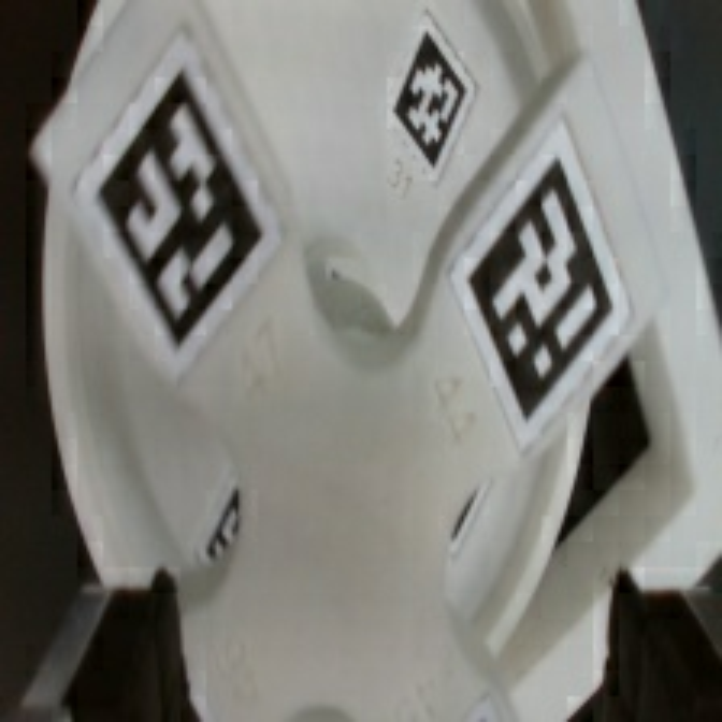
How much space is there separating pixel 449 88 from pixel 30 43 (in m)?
0.150

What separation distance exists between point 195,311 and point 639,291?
3.05 inches

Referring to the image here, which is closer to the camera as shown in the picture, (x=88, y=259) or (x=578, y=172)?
(x=578, y=172)

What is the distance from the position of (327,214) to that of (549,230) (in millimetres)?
117

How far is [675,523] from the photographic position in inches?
7.94

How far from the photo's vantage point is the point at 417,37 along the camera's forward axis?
0.188 metres

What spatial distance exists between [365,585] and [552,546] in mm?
152

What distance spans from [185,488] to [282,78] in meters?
0.098

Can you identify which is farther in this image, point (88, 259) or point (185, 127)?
point (88, 259)

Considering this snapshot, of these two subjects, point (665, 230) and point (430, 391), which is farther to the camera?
point (665, 230)

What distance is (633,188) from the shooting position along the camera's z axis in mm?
88

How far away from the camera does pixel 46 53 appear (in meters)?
0.180

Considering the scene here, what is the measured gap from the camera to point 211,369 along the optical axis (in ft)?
0.289

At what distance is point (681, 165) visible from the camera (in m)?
0.206

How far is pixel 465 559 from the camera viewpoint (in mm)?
218

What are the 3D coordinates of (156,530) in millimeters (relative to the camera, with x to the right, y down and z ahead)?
(-83, 39, 203)

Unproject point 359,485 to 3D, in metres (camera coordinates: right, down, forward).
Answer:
(-0.001, 0.014, 0.095)

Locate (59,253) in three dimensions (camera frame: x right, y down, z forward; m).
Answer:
(-0.104, -0.020, 0.174)

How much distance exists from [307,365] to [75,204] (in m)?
0.040

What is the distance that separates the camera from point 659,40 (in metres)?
0.199

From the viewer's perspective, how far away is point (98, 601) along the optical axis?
75mm
